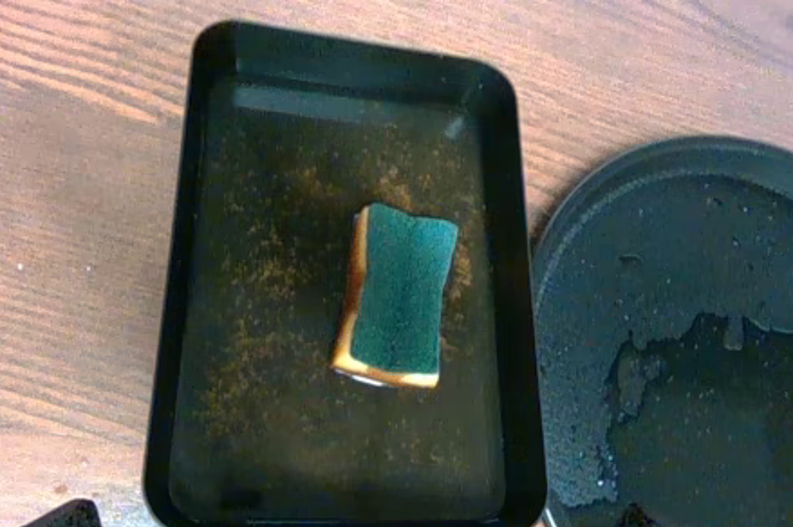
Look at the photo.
Q: Do you think the sponge is narrow enough for the gripper fingers if they open to 3 inches? Yes or no?
A: Yes
Q: Horizontal direction for moving the rectangular tray at (183, 361) to the sponge? (left/right)
A: Right
